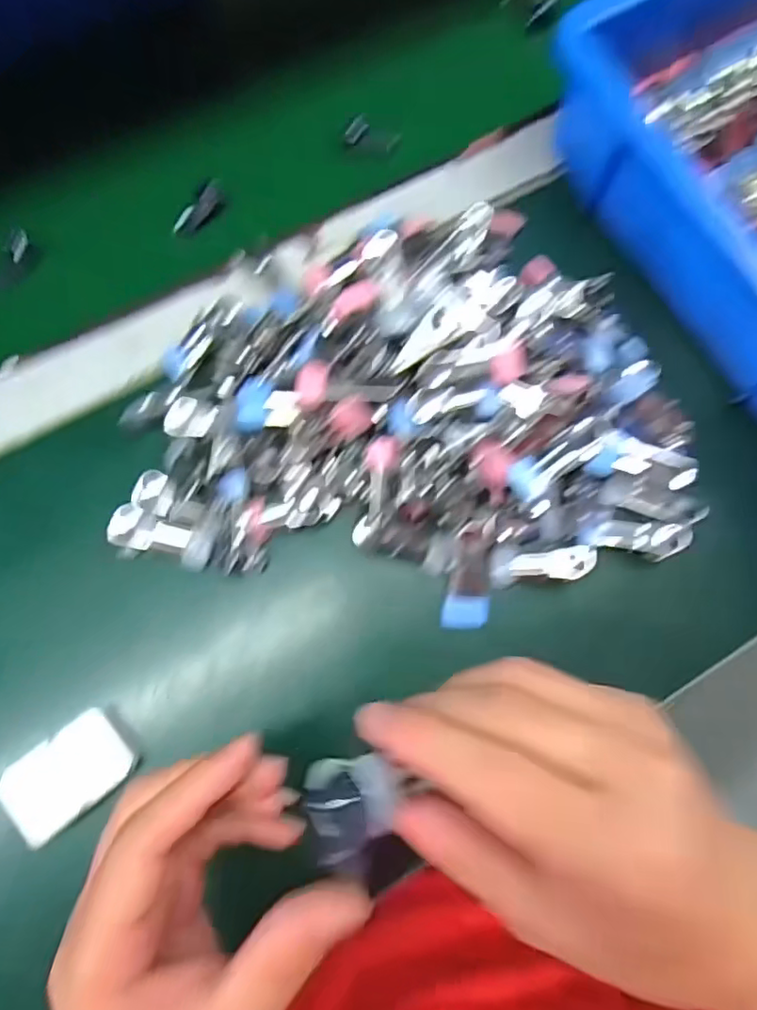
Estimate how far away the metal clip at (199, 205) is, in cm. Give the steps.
Endpoints: (215, 180), (177, 235)
True size ~ 4.1 cm
Size in the image = sqrt((215 - 177)**2 + (235 - 180)**2) = 67 px
Focal length ~ 600 px
Distance from the camera = focal length * true size / size in the image = 600 * 4.1 / 67 = 36.7 cm
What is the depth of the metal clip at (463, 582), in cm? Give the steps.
Endpoints: (480, 535), (461, 630)
True size ~ 5.2 cm
Size in the image = sqrt((480 - 461)**2 + (630 - 535)**2) = 97 px
Distance from the camera = focal length * true size / size in the image = 600 * 5.2 / 97 = 32.2 cm
